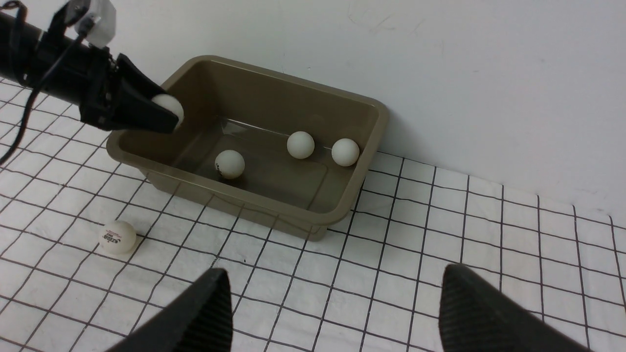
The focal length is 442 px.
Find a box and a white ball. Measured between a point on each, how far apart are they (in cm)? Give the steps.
Box: at (254, 196), depth ≈ 49.2 cm
White ball: at (171, 108), depth ≈ 47.7 cm
Difference across the image ≈ 12.9 cm
Depth difference = 49.2 − 47.7 = 1.5 cm
Total distance = √(difference across the image² + depth difference²) = √(12.9² + 1.5²) = 13.0 cm
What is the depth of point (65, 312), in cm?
48.9
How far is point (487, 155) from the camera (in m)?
0.615
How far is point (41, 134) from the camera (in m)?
0.666
